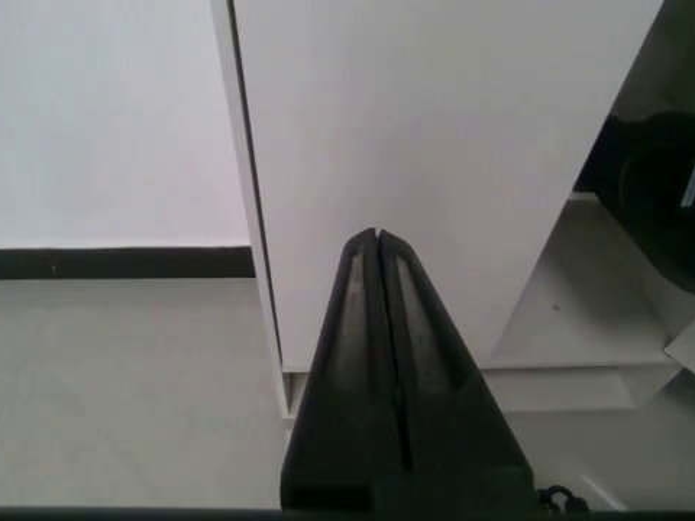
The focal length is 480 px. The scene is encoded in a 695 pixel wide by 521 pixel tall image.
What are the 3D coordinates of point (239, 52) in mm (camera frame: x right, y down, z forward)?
(-57, -109, 246)

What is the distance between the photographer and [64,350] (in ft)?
2.092

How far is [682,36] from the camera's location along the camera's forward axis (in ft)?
1.669

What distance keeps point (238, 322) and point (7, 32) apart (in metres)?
0.423

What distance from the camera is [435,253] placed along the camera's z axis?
1.209ft

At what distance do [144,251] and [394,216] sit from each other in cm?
45.9

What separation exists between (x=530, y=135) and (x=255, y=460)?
1.567ft

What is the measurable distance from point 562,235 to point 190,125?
19.36 inches

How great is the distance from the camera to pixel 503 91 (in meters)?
0.271

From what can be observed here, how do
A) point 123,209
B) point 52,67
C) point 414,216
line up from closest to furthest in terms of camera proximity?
point 414,216, point 52,67, point 123,209

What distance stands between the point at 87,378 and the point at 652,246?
2.147 feet

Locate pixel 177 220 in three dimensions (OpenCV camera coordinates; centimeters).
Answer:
(-23.3, -5.4, 63.9)

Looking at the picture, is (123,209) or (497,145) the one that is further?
(123,209)

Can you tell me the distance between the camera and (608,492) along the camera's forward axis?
567 millimetres

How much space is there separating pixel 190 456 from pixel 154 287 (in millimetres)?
259

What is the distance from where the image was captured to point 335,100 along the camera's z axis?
269 mm

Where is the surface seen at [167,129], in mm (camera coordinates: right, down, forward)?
(-212, -154, 548)

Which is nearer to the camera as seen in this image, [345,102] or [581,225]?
[345,102]

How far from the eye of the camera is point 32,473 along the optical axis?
54.6 centimetres

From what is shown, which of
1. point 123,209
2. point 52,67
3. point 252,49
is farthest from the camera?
point 123,209

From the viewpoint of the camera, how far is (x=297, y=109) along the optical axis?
0.893ft

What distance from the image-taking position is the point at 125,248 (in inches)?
26.05

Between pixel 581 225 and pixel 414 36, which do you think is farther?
pixel 581 225
